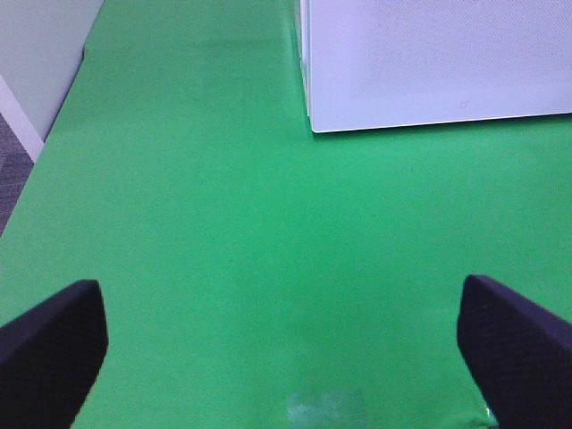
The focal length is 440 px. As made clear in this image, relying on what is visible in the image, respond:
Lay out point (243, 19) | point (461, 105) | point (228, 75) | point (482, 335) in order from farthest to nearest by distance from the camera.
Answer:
point (243, 19), point (228, 75), point (461, 105), point (482, 335)

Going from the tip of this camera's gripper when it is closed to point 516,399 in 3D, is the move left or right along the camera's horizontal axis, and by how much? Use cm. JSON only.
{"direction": "right", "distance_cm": 5.1}

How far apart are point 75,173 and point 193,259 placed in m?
0.211

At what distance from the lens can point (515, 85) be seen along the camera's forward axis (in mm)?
508

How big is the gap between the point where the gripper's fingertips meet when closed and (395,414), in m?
0.262

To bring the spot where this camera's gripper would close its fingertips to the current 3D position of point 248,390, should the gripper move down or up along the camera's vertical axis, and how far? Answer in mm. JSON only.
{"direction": "down", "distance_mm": 122}

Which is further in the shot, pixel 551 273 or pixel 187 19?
pixel 187 19

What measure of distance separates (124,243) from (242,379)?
19.5cm

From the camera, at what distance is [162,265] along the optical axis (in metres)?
0.438

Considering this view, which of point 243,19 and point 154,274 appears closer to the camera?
point 154,274

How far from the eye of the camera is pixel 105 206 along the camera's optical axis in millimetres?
500

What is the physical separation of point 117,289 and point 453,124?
1.409 ft

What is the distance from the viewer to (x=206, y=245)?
452 millimetres

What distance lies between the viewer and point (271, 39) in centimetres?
72.6

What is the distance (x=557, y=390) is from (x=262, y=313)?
0.327m

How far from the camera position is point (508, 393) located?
0.329 feet

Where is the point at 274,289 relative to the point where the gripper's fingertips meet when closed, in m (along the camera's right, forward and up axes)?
(-0.009, 0.291, -0.056)

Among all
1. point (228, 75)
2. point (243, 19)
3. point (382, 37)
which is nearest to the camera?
point (382, 37)

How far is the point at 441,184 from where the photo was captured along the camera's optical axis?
0.487 m

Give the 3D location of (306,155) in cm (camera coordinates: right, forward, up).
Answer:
(2.6, 53.3, 4.7)

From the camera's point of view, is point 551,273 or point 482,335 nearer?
point 482,335

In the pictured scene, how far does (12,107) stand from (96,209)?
0.626ft

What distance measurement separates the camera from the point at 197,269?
1.419 ft

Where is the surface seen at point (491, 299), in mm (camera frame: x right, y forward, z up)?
(49, 106, -25)

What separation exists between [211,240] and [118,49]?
0.451 metres

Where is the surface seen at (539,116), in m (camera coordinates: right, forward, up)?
(0.315, 0.550, 0.097)

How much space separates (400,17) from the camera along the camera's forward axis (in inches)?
17.39
